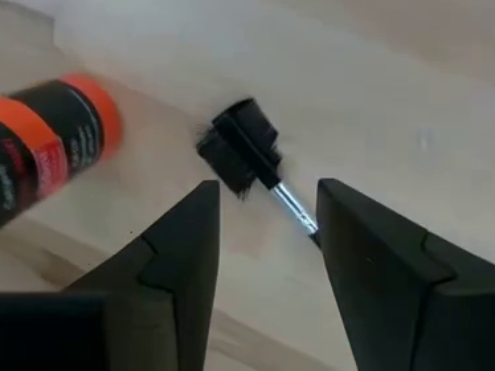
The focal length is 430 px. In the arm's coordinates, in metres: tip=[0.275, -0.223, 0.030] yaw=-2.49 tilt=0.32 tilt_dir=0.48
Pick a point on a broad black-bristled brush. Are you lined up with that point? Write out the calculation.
Broad black-bristled brush: pixel (236, 145)
Going straight down, the gripper lands at: (303, 152)
Offset right in the image ≈ -0.021 m
Offset up in the image ≈ 0.002 m
Image right, in the arm's axes = (cos(yaw), sin(yaw)) = (cos(-2.49), sin(-2.49)) = (-0.795, -0.606)
Image up, in the arm's axes = (-sin(yaw), cos(yaw)) = (0.606, -0.795)
Move = offset right · image right + offset up · image up = -0.021 · (-0.795, -0.606) + 0.002 · (0.606, -0.795) = (0.018, 0.011) m
Target = tip + move = (0.275, -0.223) + (0.018, 0.011) = (0.293, -0.212) m
Length of the move = √(0.018² + 0.011²) = 0.021 m
Lined up (within 0.02 m)? 0.021 ≥ 0.02, so no
